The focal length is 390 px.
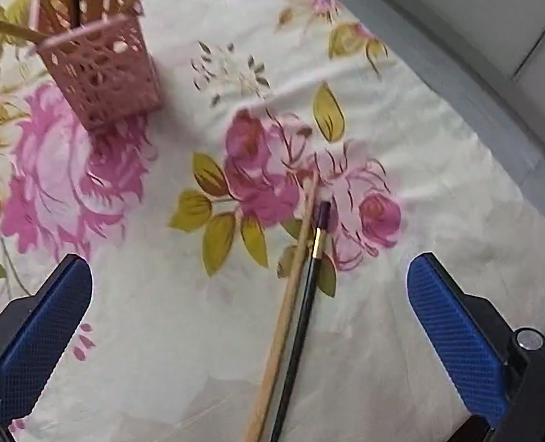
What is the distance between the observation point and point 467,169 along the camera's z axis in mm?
279

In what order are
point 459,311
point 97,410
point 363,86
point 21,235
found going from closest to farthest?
1. point 459,311
2. point 97,410
3. point 21,235
4. point 363,86

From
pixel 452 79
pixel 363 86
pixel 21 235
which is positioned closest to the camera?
pixel 21 235

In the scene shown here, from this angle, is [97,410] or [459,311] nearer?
[459,311]

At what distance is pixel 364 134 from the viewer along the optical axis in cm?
28.8

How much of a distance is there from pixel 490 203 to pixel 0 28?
352mm

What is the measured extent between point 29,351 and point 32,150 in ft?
0.84

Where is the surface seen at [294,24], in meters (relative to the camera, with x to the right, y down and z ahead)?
(0.021, -0.179, 0.325)

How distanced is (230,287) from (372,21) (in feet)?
2.41

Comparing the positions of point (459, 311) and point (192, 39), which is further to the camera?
point (192, 39)

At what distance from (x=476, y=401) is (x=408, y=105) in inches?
10.58

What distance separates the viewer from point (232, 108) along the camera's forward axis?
292mm

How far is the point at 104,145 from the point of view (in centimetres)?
27.7

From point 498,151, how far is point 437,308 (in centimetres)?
70.0

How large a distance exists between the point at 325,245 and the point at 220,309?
0.08 metres

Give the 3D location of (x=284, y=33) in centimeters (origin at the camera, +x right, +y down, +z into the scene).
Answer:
(1.2, -16.6, 32.0)

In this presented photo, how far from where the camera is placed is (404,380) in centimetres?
22.9

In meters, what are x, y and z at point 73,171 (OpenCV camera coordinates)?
(-0.151, -0.034, 0.269)

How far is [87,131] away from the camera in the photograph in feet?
0.92

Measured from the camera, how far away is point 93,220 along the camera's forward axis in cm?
25.7

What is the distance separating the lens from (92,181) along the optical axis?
267 mm

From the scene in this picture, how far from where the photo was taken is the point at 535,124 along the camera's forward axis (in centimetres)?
64.4

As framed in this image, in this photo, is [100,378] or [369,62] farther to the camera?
[369,62]
